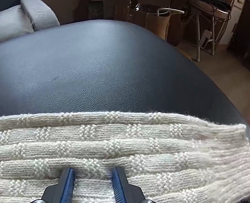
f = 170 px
What depth does the camera see the point at (158, 94) at? Answer in inches. Answer in JSON. Answer: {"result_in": 7.4}
Depth order question: does the point at (116, 49) come after the point at (85, 188) going away from the camera? Answer in JSON. Answer: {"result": true}
How far is the point at (158, 94) located from the point at (85, 188)? Answer in inches. Answer in JSON. Answer: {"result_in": 4.9}
